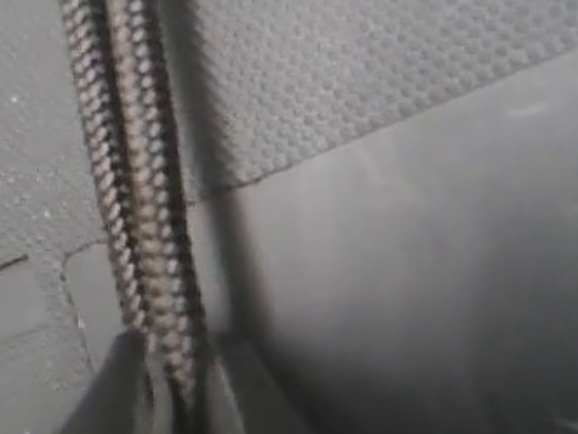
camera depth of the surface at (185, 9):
0.12 metres
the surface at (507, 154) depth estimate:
0.11 metres
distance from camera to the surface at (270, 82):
0.12 metres
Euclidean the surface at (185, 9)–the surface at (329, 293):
0.05 metres
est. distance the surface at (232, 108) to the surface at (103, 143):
0.02 metres
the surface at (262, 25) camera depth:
0.12 metres
